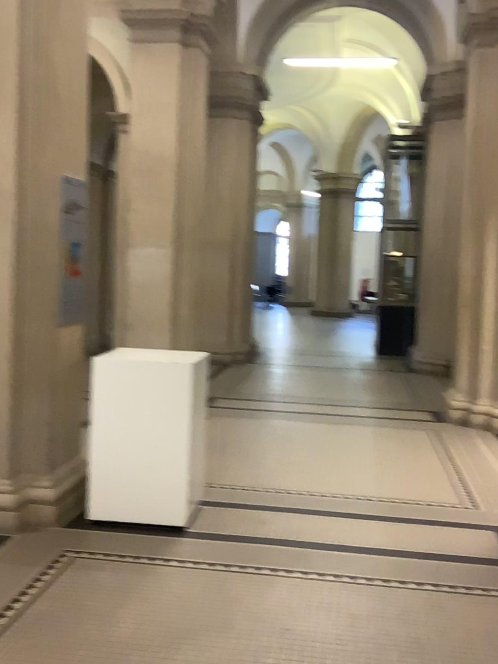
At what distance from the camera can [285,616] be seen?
11.6ft

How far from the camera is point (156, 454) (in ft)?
15.3

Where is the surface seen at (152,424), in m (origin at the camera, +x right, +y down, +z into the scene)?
(-0.57, 0.54, 4.65)

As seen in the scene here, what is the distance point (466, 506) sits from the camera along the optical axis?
5.03 meters

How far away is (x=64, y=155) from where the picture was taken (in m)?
4.74

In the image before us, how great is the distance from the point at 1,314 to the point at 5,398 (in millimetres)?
496

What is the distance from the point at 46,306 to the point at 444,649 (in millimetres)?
2895

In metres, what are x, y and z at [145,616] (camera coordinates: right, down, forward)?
(-0.45, 1.24, 3.49)

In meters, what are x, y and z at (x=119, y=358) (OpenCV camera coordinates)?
(-0.77, 0.16, 4.68)

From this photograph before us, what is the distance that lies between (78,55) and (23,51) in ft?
1.32

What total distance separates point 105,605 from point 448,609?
1.57 metres

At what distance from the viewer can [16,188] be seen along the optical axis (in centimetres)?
448

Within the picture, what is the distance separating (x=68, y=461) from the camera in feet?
16.2

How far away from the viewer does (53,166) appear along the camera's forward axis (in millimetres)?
4679

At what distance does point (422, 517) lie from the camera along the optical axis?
4.87m

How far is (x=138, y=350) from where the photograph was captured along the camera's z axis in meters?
4.77
